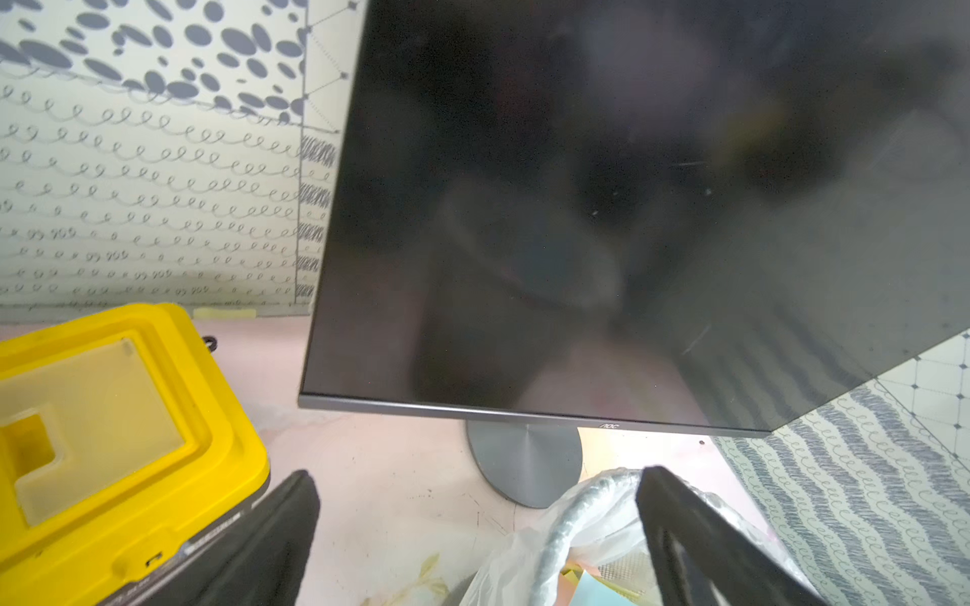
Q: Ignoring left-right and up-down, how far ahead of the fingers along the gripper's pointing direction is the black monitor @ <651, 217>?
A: 0.122 m
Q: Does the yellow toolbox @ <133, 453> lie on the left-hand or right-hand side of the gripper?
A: left
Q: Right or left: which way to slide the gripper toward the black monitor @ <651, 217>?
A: right
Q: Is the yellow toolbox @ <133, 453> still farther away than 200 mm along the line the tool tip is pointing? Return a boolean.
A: false
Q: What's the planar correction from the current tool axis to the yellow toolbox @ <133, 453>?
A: 0.217 m left, 0.091 m down
